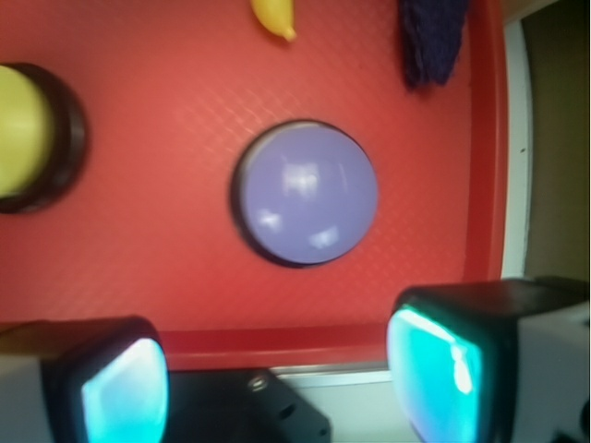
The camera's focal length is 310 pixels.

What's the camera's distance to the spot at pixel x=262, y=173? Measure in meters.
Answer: 0.153 meters
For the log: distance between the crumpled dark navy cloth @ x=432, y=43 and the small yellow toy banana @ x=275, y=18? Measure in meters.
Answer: 0.092 meters
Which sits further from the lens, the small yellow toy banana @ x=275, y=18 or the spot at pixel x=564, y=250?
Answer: The spot at pixel x=564, y=250
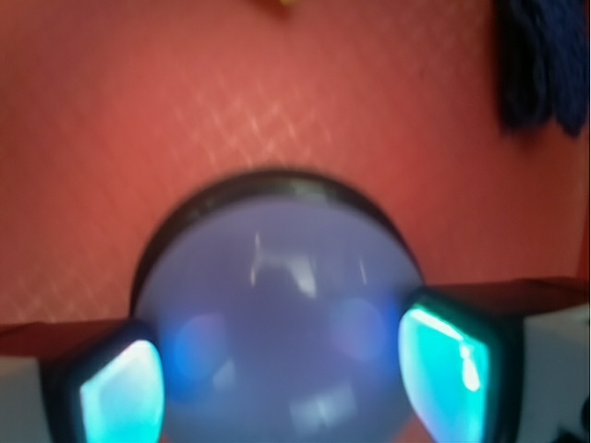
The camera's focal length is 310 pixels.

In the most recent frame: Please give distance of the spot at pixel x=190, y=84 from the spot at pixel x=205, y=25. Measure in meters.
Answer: 0.018 meters
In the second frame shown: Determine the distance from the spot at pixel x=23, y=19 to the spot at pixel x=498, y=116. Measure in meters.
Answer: 0.155 meters
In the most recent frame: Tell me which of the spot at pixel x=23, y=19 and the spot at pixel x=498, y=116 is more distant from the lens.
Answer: The spot at pixel x=498, y=116
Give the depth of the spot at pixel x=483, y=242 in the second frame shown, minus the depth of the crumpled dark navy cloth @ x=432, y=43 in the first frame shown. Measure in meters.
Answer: -0.067 meters
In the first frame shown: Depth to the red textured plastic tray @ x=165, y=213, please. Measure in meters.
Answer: 0.180 meters
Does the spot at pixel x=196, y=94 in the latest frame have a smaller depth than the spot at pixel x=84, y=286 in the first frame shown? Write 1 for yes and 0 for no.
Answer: 1
